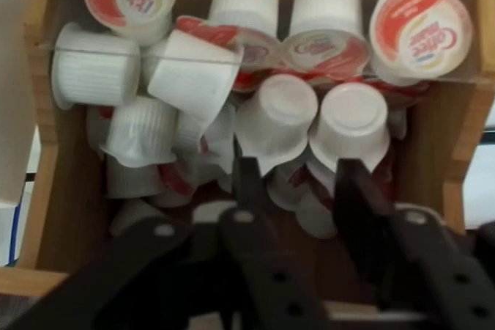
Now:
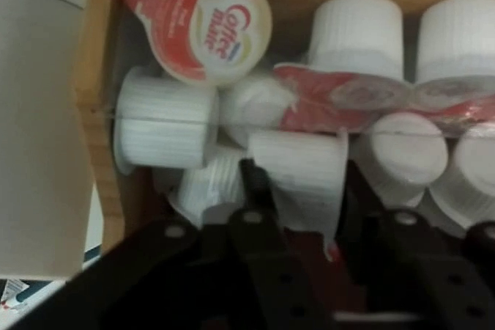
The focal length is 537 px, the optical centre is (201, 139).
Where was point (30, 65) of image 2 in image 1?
out of view
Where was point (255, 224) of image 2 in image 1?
on the gripper
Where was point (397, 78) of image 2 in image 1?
[271, 35]
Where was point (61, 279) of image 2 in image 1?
[8, 203]
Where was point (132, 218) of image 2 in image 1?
[66, 150]
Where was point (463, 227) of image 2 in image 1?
[333, 168]
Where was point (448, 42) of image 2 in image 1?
[308, 8]
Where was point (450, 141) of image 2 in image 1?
[319, 95]
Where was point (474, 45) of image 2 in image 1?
[325, 9]
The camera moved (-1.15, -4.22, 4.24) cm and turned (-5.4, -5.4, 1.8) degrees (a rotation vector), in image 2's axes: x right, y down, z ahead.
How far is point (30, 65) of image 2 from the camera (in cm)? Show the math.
In image 1: out of view, so can't triangulate
Estimated depth ≈ 18.4 cm
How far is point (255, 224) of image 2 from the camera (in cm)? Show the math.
In image 1: it moves with the camera, so can't triangulate
Estimated depth ≈ 12.4 cm
